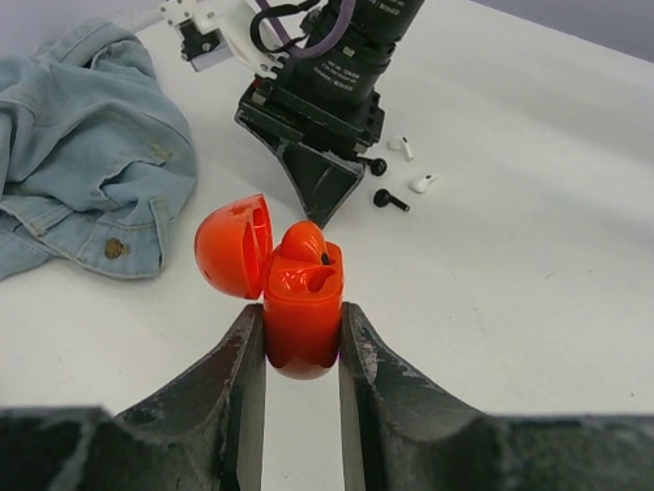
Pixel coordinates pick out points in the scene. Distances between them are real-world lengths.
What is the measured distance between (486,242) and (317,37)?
22.0 centimetres

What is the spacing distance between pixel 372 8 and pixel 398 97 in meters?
0.266

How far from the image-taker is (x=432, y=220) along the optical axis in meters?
0.449

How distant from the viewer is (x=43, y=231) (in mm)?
397

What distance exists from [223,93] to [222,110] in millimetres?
33

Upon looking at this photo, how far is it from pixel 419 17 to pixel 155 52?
346 mm

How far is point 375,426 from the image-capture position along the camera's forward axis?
0.241ft

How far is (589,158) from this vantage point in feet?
1.666

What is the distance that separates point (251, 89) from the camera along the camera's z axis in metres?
0.354

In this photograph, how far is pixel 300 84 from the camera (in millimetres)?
343

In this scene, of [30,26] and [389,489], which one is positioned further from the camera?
[30,26]

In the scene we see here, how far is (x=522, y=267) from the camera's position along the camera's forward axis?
419mm

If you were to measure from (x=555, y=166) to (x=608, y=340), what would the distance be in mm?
190

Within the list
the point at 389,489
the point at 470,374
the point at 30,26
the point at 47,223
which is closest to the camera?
the point at 389,489

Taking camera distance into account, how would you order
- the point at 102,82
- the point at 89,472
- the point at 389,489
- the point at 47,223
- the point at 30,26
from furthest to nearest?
the point at 30,26 → the point at 102,82 → the point at 47,223 → the point at 389,489 → the point at 89,472

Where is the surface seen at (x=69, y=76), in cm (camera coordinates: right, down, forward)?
(-23.8, -15.7, 46.2)

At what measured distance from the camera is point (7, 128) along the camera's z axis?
0.395m

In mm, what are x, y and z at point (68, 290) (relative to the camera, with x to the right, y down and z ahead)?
(-202, 35, 390)

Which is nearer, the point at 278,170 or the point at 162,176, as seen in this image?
the point at 162,176

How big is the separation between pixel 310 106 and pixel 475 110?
0.903 ft

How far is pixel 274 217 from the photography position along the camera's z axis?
44.6 centimetres

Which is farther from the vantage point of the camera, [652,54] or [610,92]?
[652,54]

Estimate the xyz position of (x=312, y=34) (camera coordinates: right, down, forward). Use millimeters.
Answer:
(-9, -137, 331)
